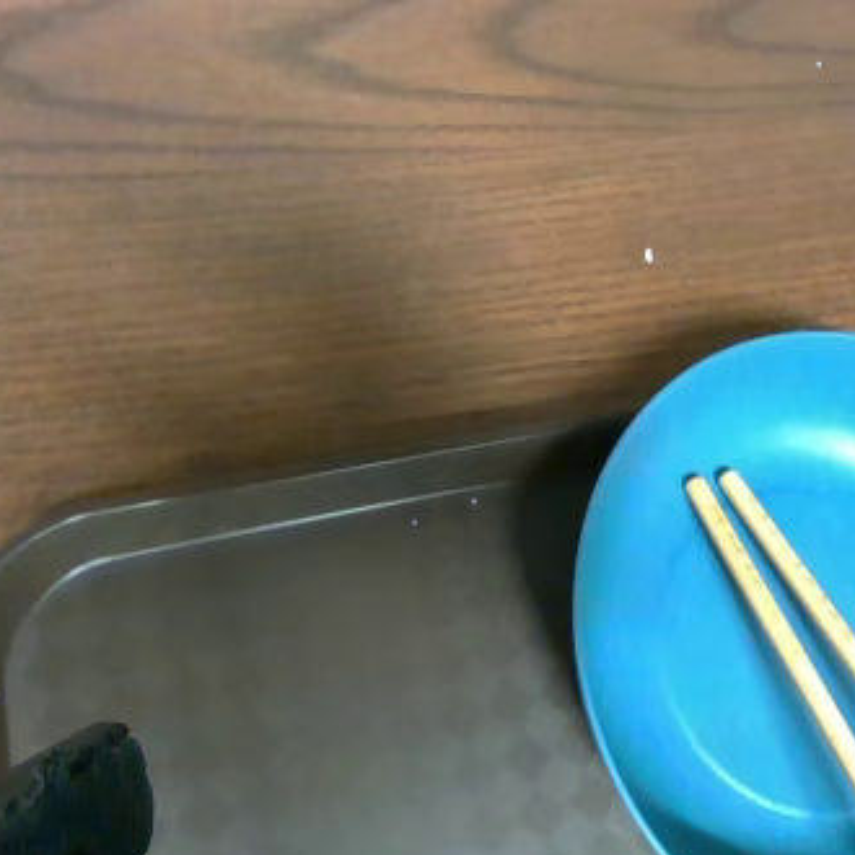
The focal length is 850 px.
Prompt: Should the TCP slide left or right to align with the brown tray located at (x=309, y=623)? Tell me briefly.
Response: Left!

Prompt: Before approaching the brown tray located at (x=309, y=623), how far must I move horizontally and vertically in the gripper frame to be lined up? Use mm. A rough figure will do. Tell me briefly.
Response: The gripper should go 70 mm left and 91 mm down.

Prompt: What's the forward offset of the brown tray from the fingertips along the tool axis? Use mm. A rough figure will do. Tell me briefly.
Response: Estimated 148 mm.

